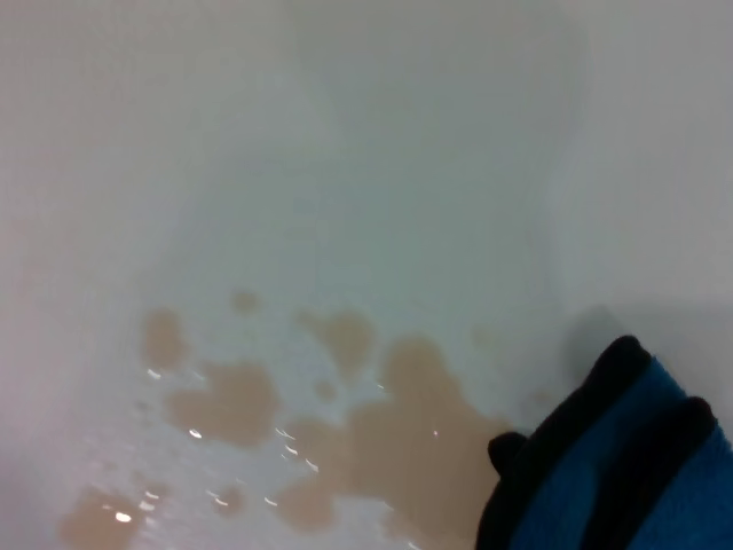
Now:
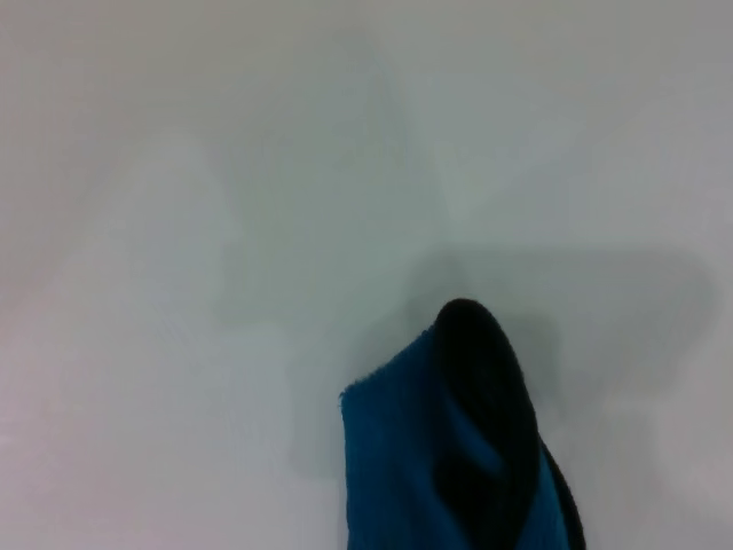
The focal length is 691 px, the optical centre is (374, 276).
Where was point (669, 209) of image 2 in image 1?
out of view
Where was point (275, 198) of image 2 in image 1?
[522, 284]
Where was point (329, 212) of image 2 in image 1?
[575, 294]
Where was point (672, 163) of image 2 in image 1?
out of view
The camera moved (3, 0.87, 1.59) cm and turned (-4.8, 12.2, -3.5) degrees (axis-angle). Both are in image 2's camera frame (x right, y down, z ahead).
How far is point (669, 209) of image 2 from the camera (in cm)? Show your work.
In image 1: out of view, so can't triangulate
Estimated depth ≈ 23.1 cm
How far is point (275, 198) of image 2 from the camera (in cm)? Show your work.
In image 1: (522, 284)
Lens distortion: small
Without the rotation = (522, 284) rotated by (4.8, -12.2, 3.5) degrees = (374, 231)
Parallax in x = 374 − 275 = 99 px
Pixels from centre = 374 − 374 = 0 px
Depth = (focal length × move right − pixels from centre × move ahead) / parallax = (691 × 3 − 0 × 1.59) / 99 = (2073 − 0) / 99 = 2073 / 99 = 20.9 cm
